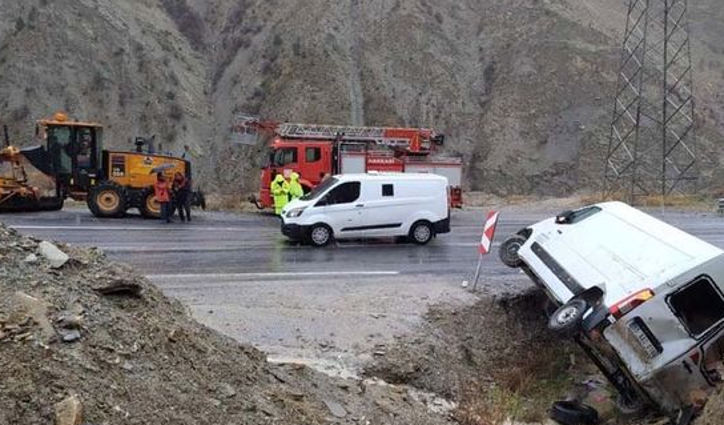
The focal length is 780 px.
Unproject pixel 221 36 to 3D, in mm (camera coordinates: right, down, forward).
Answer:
(-9597, -12011, 53242)

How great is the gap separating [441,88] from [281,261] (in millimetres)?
35475

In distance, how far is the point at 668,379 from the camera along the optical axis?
8.60 meters

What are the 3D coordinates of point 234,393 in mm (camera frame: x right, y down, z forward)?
(-971, 1383, 5981)

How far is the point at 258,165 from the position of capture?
43256 millimetres

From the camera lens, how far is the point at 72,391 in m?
4.91

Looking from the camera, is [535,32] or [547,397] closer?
[547,397]

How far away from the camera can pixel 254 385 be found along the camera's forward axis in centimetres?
634

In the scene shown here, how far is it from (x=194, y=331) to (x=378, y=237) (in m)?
12.0

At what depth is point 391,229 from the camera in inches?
716

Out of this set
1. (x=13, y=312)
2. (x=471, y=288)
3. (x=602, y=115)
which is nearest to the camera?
(x=13, y=312)

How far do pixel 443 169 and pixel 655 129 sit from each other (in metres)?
23.4

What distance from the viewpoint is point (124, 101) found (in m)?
45.5

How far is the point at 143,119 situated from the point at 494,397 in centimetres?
3931

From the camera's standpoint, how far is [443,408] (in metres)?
8.60

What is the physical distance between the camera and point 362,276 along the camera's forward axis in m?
13.9

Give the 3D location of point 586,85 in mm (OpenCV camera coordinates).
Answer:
(13885, -7828, 48132)

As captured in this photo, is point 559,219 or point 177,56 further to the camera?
point 177,56

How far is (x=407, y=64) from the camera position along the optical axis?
4995 cm

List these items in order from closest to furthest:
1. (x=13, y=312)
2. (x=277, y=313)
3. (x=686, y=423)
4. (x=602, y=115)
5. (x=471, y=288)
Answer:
(x=13, y=312) < (x=686, y=423) < (x=277, y=313) < (x=471, y=288) < (x=602, y=115)

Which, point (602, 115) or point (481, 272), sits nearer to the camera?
point (481, 272)

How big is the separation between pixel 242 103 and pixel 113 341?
43.5m

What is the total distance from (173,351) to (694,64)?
64.7m
